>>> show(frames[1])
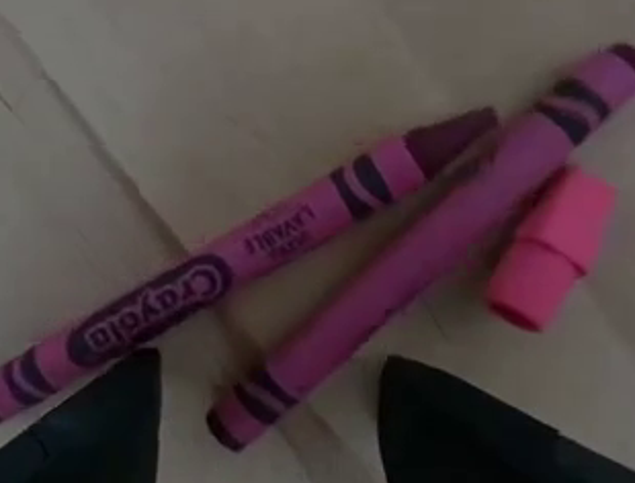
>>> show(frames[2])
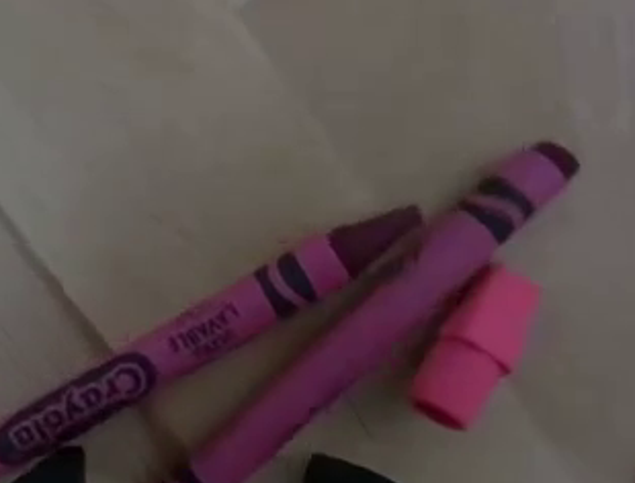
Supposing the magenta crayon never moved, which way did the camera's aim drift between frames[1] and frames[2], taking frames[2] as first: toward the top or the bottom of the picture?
The bottom
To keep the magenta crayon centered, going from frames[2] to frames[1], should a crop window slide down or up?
Up
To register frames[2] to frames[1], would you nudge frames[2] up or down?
Up
